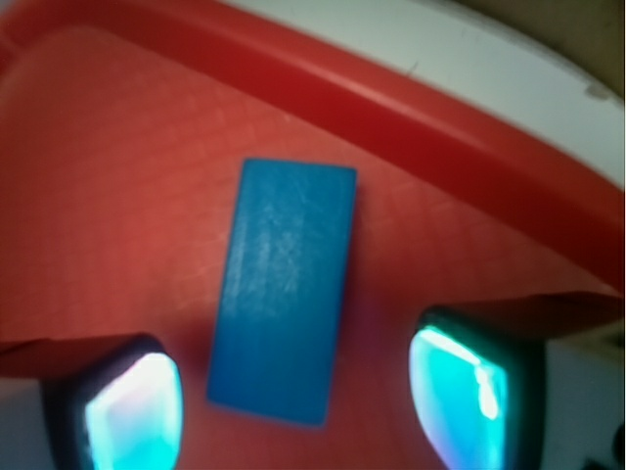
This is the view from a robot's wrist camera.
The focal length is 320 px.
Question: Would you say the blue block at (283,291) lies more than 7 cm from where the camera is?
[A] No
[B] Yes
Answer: [B] Yes

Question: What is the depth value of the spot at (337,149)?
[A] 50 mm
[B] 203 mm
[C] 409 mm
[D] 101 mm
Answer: [D] 101 mm

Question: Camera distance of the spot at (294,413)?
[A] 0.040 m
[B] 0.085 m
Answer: [B] 0.085 m

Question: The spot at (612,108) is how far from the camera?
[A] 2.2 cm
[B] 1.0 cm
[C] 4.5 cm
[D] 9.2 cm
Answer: [D] 9.2 cm

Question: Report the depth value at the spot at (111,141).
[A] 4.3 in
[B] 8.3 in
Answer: [A] 4.3 in

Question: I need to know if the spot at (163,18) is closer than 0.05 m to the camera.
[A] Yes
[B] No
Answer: [B] No

